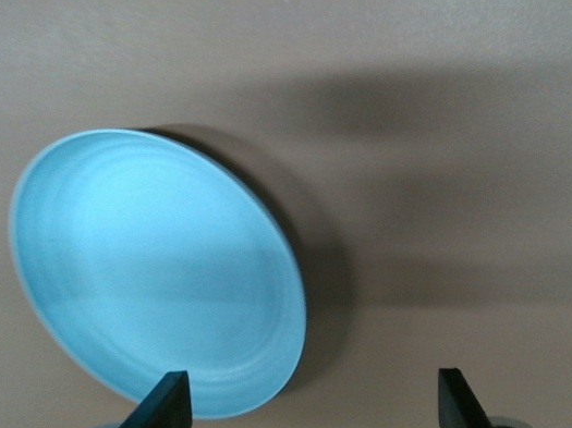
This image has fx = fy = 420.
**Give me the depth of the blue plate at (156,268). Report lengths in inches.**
11.0 inches

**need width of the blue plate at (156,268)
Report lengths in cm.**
20.4 centimetres

